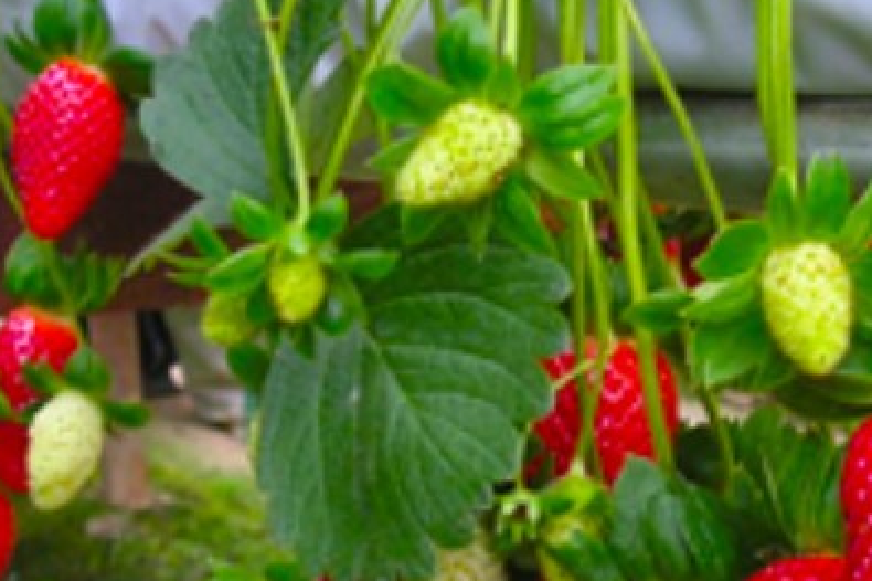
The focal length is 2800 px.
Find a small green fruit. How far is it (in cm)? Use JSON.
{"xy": [809, 305], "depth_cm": 49.3}
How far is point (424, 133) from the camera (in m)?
0.55
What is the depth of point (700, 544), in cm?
56.0
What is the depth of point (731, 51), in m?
0.63
